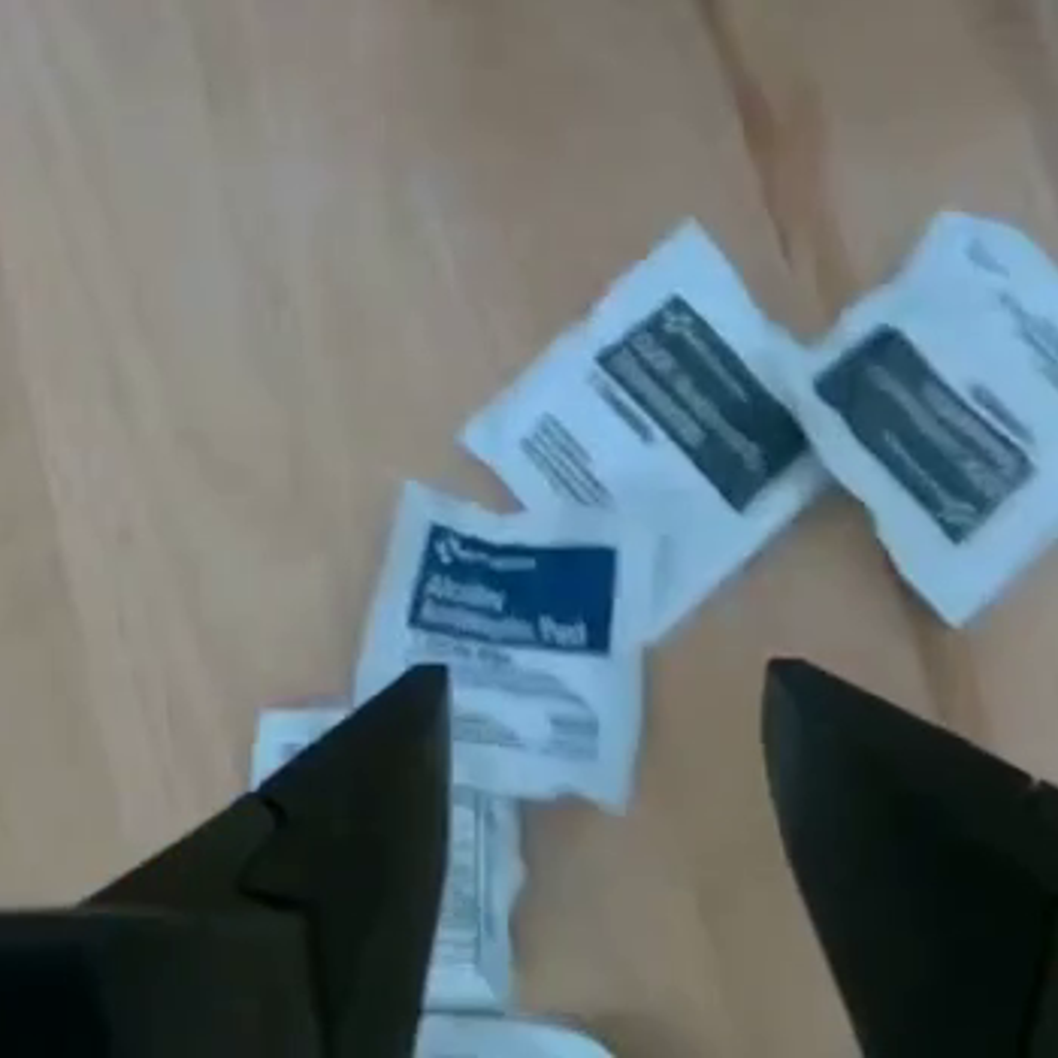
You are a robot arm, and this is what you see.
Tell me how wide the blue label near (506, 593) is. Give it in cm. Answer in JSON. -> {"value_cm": 1.7}
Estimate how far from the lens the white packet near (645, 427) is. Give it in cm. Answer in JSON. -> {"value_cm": 16.6}
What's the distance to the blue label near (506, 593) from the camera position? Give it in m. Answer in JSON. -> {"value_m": 0.165}
